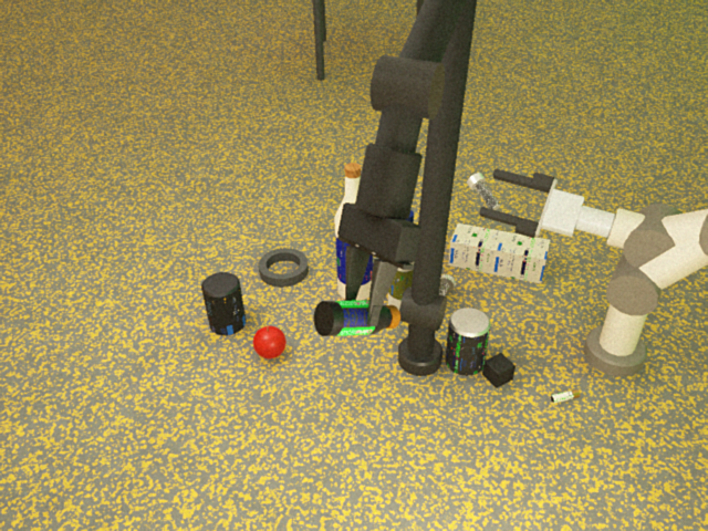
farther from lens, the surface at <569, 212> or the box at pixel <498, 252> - the box at pixel <498, 252>
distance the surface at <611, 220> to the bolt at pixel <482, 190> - 22.3 centimeters
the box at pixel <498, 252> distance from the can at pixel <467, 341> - 31.6 centimeters
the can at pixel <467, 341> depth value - 114.8 centimeters
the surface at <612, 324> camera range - 116.8 centimeters
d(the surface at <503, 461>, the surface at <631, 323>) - 33.5 centimeters
